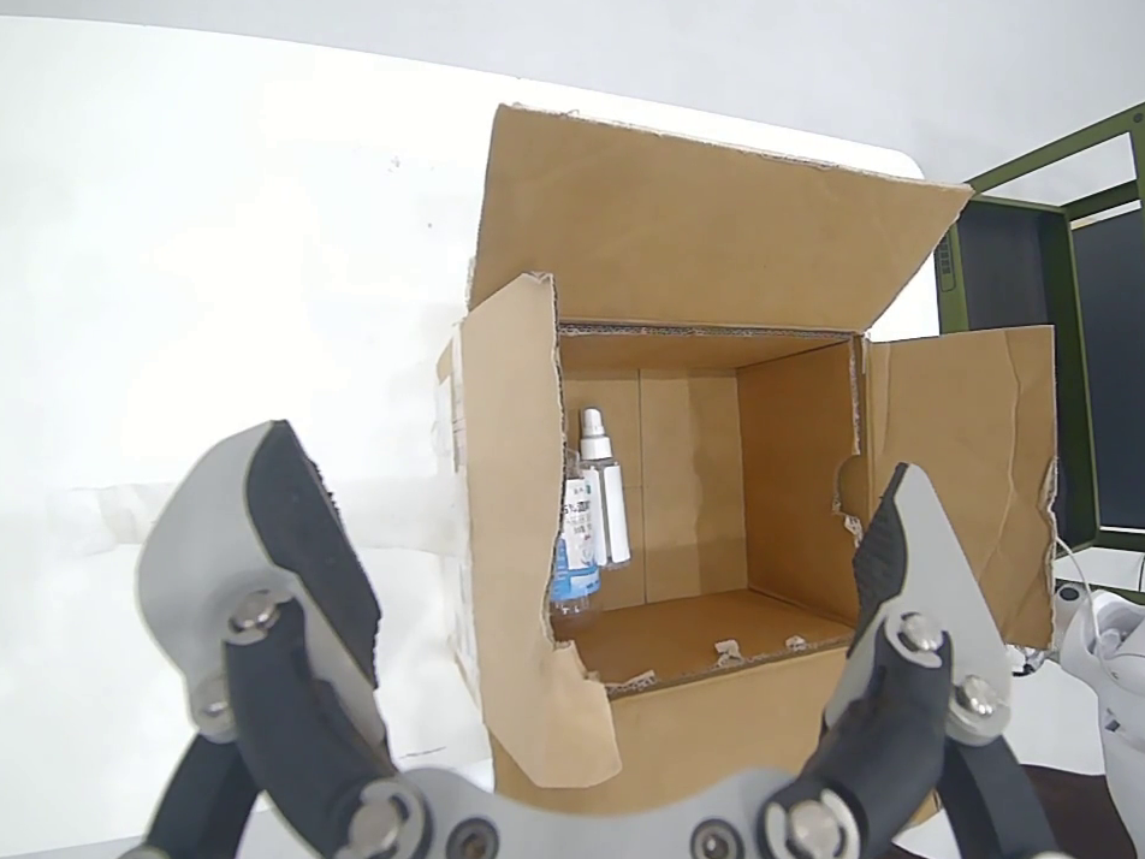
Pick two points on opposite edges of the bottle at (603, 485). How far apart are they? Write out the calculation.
Physical size: about 13.8 cm
Edge pixels: (589, 408), (618, 567)
Size in the image = sqrt((618 - 589)^2 + (567 - 408)^2) = 162 px
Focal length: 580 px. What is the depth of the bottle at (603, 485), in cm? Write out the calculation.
Depth = focal length * physical size / size in the image = 580 * 13.8 / 162 = 49.4 cm
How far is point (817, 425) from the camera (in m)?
0.479
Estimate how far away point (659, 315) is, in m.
0.366
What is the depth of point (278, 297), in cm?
43.3
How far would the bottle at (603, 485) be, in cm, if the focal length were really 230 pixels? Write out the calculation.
Depth = focal length * physical size / size in the image = 230 * 13.8 / 162 = 19.6 cm
